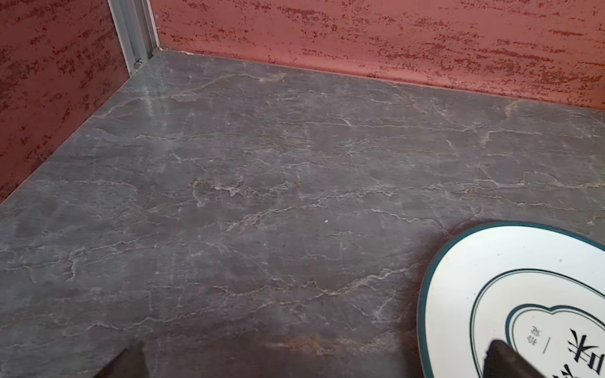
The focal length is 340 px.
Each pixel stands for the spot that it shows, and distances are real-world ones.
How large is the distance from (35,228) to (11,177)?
0.12 m

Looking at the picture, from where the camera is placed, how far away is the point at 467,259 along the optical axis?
0.755 feet

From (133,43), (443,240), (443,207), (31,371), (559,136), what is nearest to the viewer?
(31,371)

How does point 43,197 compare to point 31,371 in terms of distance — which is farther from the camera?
point 43,197

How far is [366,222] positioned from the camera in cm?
26.3

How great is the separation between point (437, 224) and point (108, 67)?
0.42 metres

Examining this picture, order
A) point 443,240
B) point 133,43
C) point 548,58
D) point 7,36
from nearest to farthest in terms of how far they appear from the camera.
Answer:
point 443,240 < point 7,36 < point 548,58 < point 133,43

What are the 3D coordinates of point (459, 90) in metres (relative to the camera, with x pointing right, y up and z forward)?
(0.196, 0.116, 0.412)

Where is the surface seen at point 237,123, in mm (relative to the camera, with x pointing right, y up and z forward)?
(-63, 61, 337)

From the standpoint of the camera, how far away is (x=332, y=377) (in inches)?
7.55

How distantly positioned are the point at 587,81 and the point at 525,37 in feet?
0.33

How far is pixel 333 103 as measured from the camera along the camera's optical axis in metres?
0.37

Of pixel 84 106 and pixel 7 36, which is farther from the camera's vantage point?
pixel 84 106

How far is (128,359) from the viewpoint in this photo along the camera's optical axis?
0.09m

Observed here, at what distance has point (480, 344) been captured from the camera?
0.20m

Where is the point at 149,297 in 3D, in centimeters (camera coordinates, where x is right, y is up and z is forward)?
(-9.3, -6.1, 21.8)

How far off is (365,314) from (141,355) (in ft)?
0.48

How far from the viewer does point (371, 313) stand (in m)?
0.22

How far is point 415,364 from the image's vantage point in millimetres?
198

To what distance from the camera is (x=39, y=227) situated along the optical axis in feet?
0.82

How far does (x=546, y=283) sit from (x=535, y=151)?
0.15 meters

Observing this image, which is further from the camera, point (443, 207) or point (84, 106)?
point (84, 106)

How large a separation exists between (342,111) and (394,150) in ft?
0.24
